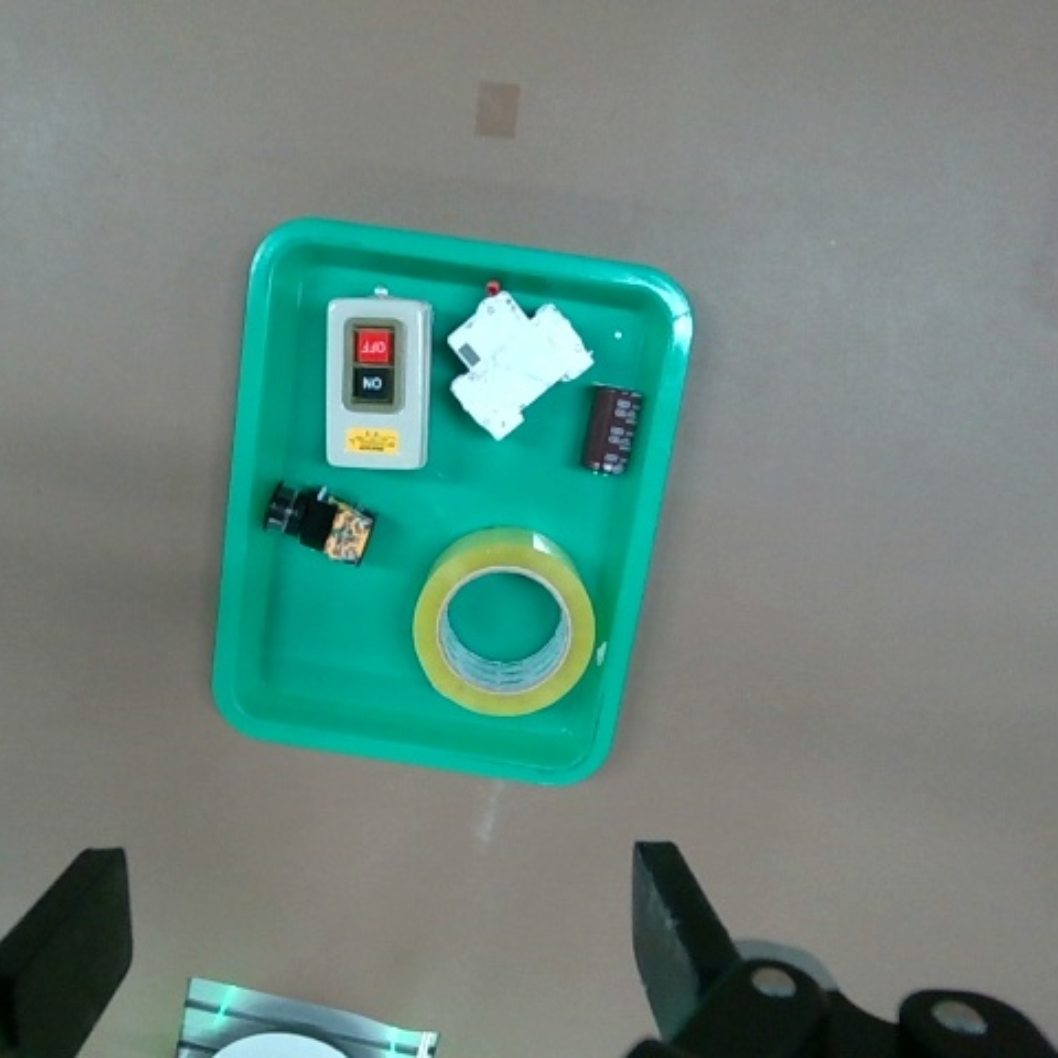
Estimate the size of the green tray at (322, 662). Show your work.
Physical size ≈ 33.0 cm
Edges: (404, 760), (480, 243)
Apparent size = √((480 - 404)² + (760 - 243)²) = 523 px
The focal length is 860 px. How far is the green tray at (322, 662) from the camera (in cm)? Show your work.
Depth = focal length × physical size / apparent size = 860 × 33.0 / 523 = 54.3 cm
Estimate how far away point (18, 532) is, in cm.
57.7
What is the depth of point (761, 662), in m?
0.569
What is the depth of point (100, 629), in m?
0.589
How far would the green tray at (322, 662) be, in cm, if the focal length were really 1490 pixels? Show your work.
Depth = focal length × physical size / apparent size = 1490 × 33.0 / 523 = 94.0 cm
